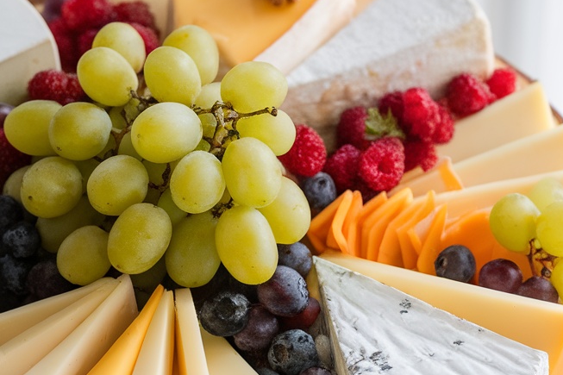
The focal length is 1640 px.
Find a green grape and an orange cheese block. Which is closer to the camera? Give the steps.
Green grape: at (247, 245), depth ≈ 55.8 cm
Orange cheese block: at (251, 9), depth ≈ 70.9 cm
Compare the depths: 55.8 < 70.9
Answer: green grape
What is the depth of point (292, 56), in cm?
70.0
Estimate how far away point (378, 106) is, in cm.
69.5
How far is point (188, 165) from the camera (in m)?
0.56
